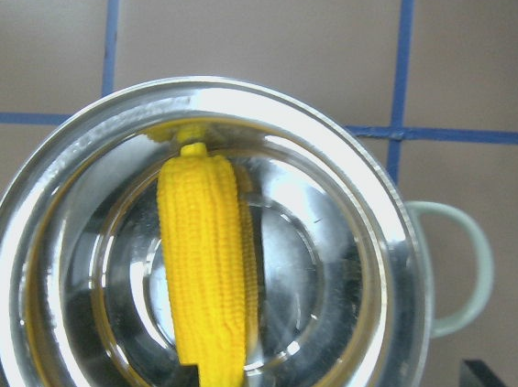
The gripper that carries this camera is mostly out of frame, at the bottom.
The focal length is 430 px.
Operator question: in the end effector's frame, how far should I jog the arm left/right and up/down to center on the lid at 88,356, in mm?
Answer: It's 148 mm to the left and 45 mm down.
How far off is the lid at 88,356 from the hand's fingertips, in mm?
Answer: That's about 191 mm.
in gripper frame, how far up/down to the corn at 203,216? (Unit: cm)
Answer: It's 4.8 cm up in the gripper's frame.
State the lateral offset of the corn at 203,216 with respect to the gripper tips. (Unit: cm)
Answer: Should be 7.0 cm to the left.
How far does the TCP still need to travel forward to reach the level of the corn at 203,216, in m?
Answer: Approximately 0.108 m.
